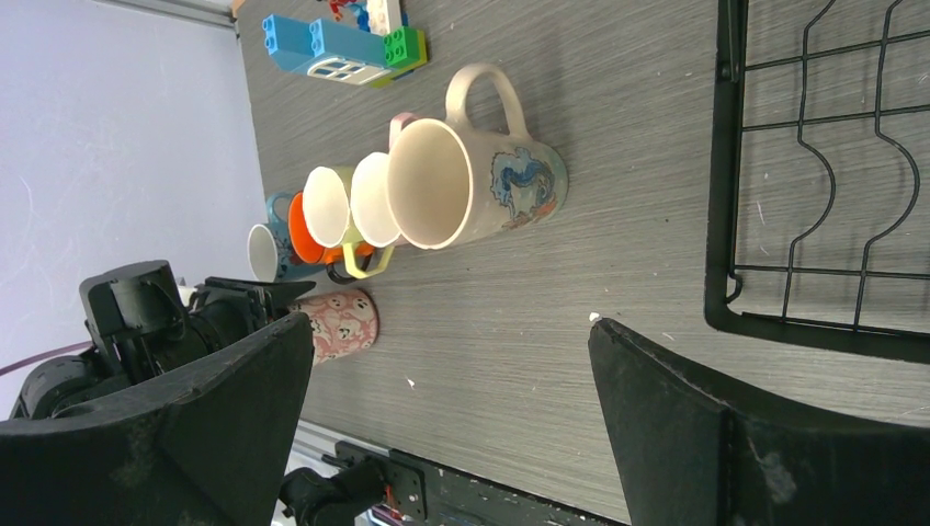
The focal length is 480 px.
For the yellow-green handle to stay on its side of the gripper but get farther away, must it move left or right in the camera's view?
Answer:
left
After mirroring the image left-to-right, on which side of the gripper, left or right, would the yellow-green handle sit?
Answer:
right
With equal real widths, which would appear wider in the image: the yellow-green handle or the cream mug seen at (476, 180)?
Answer:
the cream mug
Rotating the picture 90 degrees counterclockwise, which would sit farther right, the cream mug or the yellow-green handle?
Answer:
the yellow-green handle
To drag a selection box from the center of the yellow-green handle to the center of the cream mug in top-origin pixel coordinates, would the y displacement be positive or negative?
Answer:
negative
